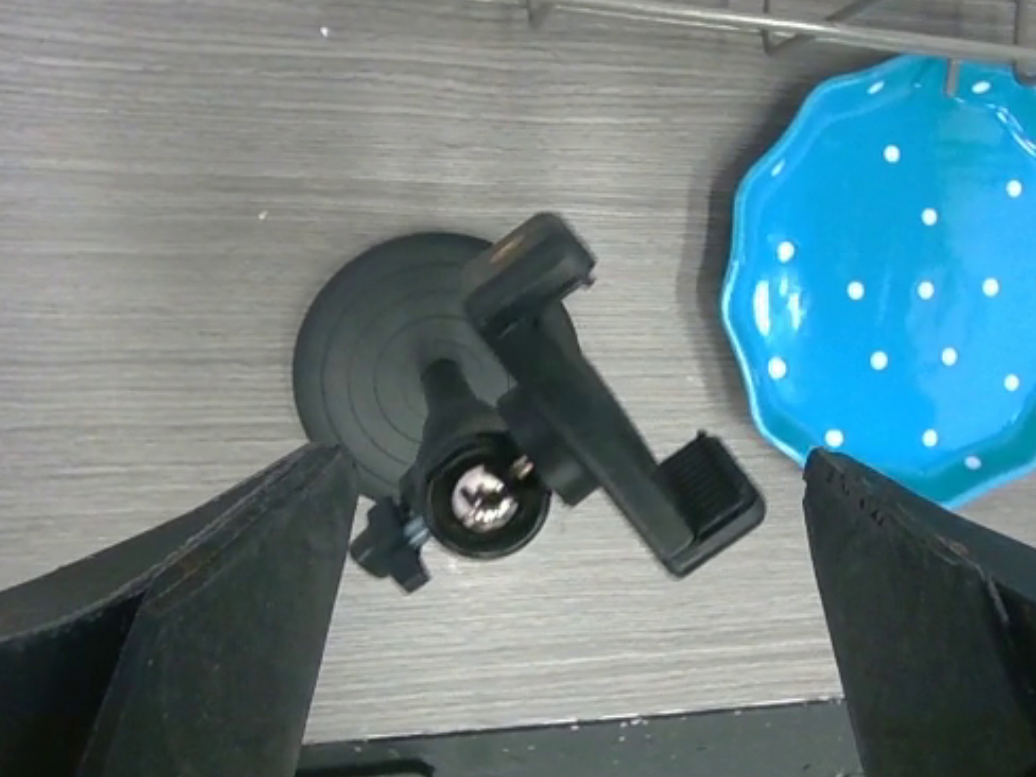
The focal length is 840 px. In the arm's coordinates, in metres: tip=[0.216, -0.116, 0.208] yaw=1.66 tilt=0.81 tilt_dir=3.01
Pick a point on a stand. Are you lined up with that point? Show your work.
Stand: at (576, 476)
Where the gripper would land if lowered vertically: (568, 458)
Offset right in the image ≈ 0.002 m
Offset up in the image ≈ -0.003 m
Image right, in the arm's axes = (cos(yaw), sin(yaw)) = (cos(1.66), sin(1.66)) = (-0.089, 0.996)
Image up, in the arm's axes = (-sin(yaw), cos(yaw)) = (-0.996, -0.089)
Move = offset right × image right + offset up × image up = 0.002 × (-0.089, 0.996) + (-0.003) × (-0.996, -0.089) = (0.003, 0.002) m
Goal = tip + move = (0.216, -0.116) + (0.003, 0.002) = (0.219, -0.114) m
Distance to move = √(0.003² + 0.002²) = 0.004 m
Lined up (within 0.02 m)? 0.004 < 0.02, so yes
